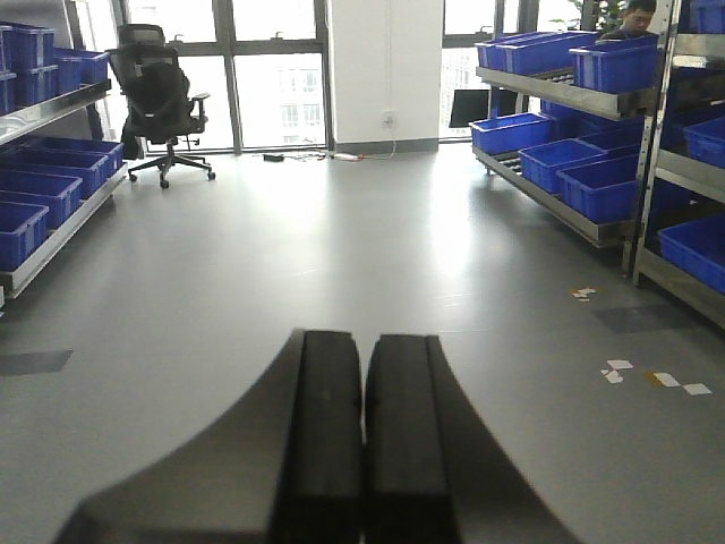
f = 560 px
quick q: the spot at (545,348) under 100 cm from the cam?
no
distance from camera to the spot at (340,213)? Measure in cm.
about 332.9 cm
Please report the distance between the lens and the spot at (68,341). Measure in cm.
about 200.4 cm
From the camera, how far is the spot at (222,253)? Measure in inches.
about 109.3 in
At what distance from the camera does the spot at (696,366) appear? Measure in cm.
about 179.2 cm
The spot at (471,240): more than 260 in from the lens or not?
no
